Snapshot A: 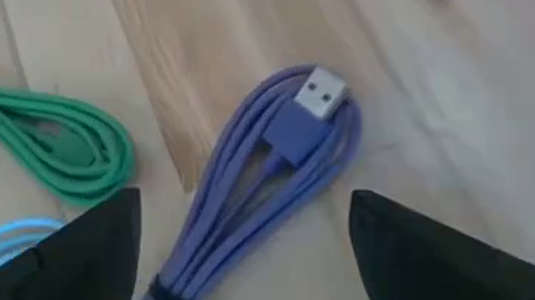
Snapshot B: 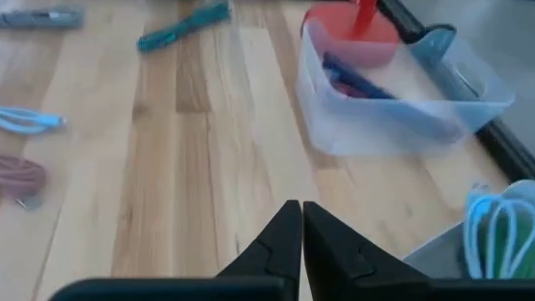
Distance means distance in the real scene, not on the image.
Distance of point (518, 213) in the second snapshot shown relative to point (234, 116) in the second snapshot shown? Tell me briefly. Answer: It comes to 262 mm.
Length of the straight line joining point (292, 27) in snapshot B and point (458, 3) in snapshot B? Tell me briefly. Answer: Somewhere around 3312 mm.
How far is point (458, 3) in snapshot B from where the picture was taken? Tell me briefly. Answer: Roughly 2991 mm.
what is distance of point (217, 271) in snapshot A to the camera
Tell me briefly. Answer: 143 mm from the camera.
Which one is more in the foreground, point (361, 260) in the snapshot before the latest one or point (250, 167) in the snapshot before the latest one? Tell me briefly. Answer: point (361, 260) in the snapshot before the latest one
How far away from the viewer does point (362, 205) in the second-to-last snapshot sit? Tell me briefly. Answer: 103 mm, roughly.
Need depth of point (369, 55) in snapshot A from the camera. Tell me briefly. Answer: The camera is 157 mm from point (369, 55) in snapshot A.
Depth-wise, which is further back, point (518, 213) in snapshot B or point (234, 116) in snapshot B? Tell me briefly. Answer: It would be point (234, 116) in snapshot B.
